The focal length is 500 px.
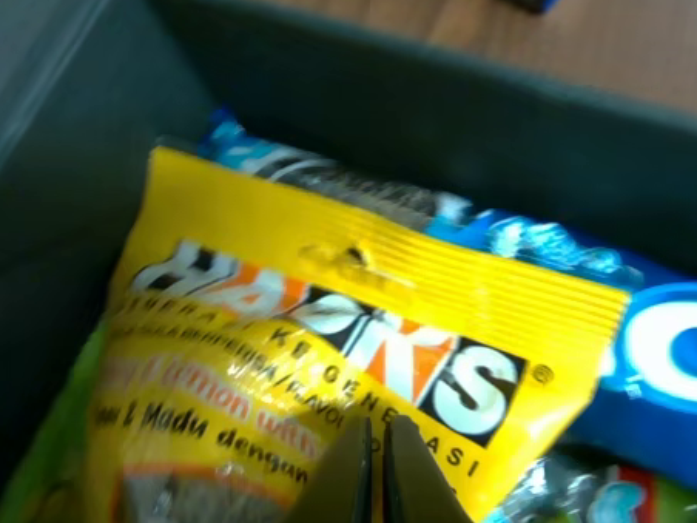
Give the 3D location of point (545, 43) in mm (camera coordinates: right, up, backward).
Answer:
(71, 78, -177)

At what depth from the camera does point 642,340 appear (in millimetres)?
98

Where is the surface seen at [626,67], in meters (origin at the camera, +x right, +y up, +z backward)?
(0.098, 0.068, -0.170)

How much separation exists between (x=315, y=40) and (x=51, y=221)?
68mm

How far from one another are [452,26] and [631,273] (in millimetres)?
123

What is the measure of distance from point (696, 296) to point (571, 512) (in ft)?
0.176

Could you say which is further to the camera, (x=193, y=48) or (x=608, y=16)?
(x=608, y=16)

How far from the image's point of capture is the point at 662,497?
0.339ft

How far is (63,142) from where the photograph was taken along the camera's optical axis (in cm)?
10.9

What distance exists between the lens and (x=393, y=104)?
104 millimetres

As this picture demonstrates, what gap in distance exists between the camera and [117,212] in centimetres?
12.4

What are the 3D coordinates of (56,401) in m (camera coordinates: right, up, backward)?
(-0.069, -0.033, -0.121)

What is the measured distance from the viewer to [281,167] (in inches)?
4.87

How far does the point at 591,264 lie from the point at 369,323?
0.050 m

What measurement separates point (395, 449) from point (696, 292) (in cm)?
7.4

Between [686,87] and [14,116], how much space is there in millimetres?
194

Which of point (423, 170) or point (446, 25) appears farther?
point (446, 25)

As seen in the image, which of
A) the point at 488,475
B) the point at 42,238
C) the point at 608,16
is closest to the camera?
the point at 488,475

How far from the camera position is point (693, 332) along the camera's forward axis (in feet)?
0.321

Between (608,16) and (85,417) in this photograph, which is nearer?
(85,417)

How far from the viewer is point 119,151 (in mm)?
120

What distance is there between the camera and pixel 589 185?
101 mm

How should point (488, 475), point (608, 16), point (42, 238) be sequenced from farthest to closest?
point (608, 16) → point (42, 238) → point (488, 475)
